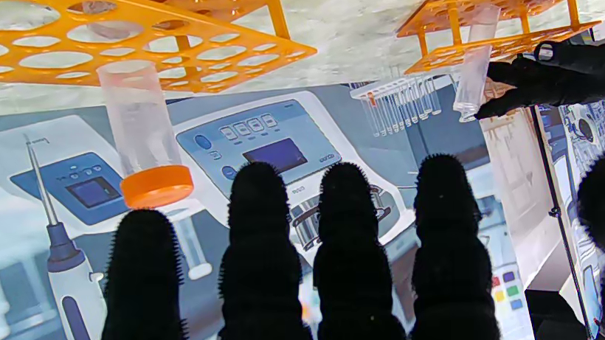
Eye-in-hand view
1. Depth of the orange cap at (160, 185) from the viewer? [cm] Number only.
20.6
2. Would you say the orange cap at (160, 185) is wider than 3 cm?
no
